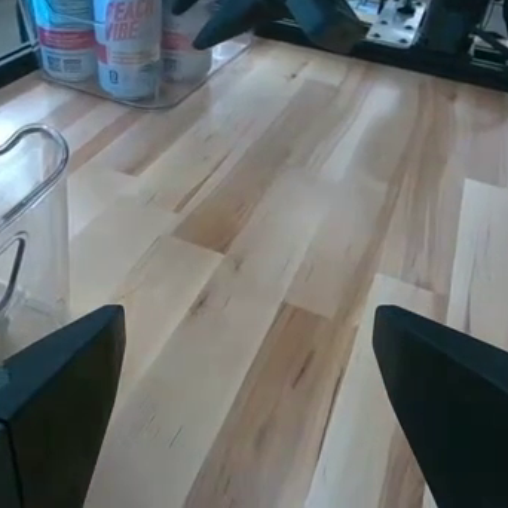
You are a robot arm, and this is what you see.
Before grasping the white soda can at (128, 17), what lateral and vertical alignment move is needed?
For a straight-on approach to the white soda can at (128, 17), shift the end effector 3.1 inches to the left and 3.8 inches up.
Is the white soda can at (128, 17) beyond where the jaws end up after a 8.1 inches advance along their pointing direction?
yes
